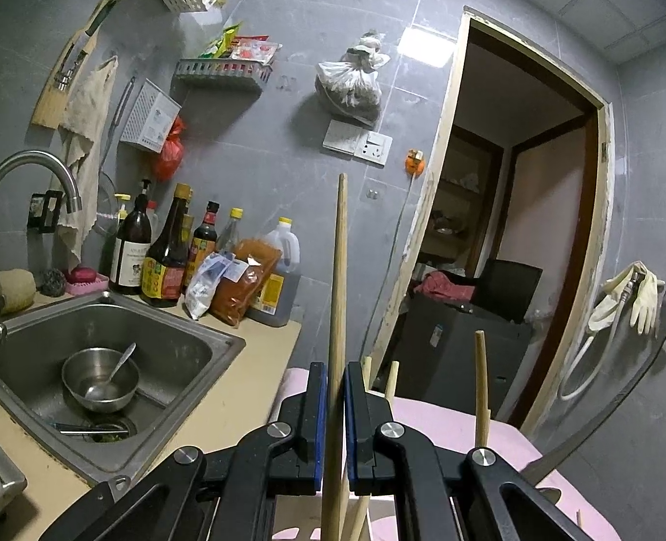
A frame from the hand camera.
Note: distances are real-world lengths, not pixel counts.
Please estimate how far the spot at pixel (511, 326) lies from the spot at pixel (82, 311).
About 1533 mm.
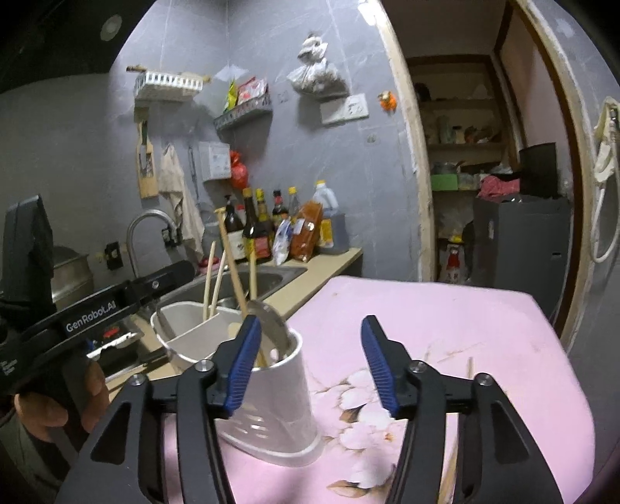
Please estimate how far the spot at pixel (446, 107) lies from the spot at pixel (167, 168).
About 2063 mm.
